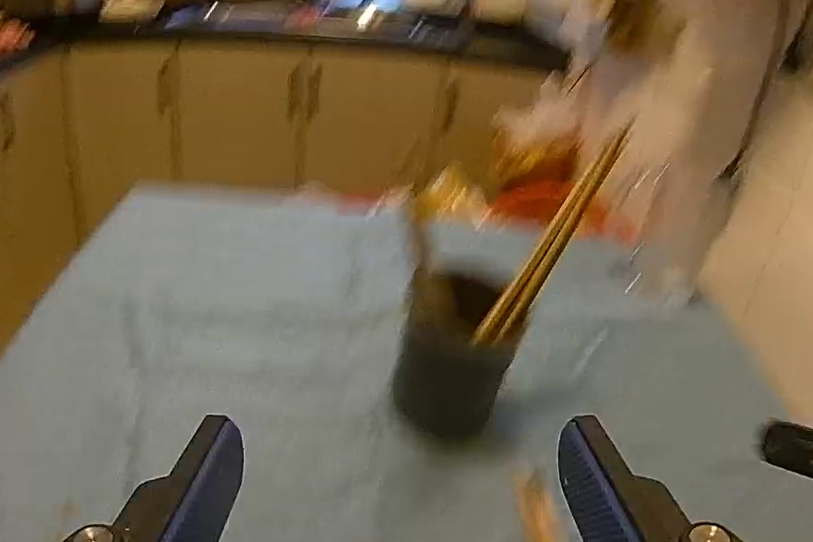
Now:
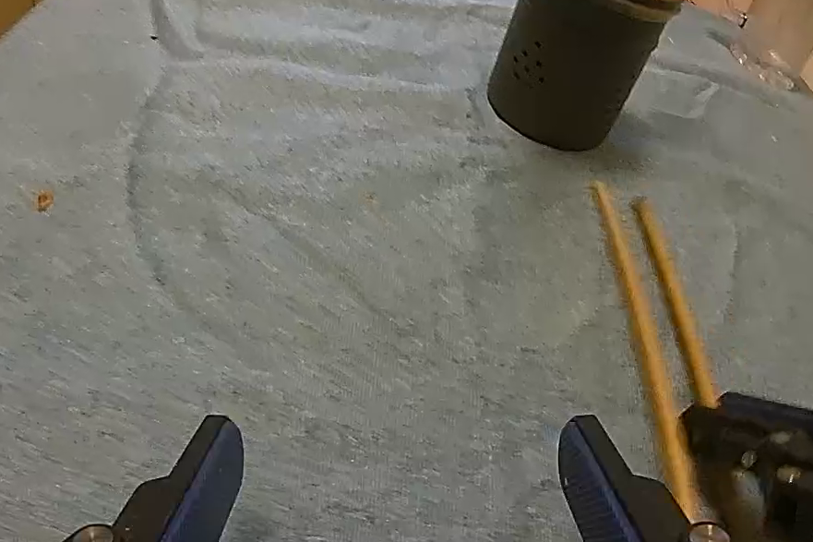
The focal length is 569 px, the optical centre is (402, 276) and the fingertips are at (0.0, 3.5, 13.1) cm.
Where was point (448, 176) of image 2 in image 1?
[354, 483]
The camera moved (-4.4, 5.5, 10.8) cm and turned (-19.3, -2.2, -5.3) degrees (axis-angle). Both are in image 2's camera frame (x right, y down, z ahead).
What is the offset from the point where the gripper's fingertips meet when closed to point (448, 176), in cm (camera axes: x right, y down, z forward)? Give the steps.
In image 1: (354, 483)
Lens distortion: too large to triangulate
Depth ~ 26.0 cm
Right of the camera = (x - centre x) * depth / focal length = (448 - 402) * 26.0 / 569 = 2.1 cm
Down from the camera = (y - centre y) * depth / focal length = (176 - 276) * 26.0 / 569 = -4.6 cm
From the fingertips = (right, down, depth) - fingertips = (2.1, -4.6, 26.0) - (0.0, 3.5, 13.1) = (2.1, -8.1, 12.9) cm
If I closed now, would that point be between the fingertips? no
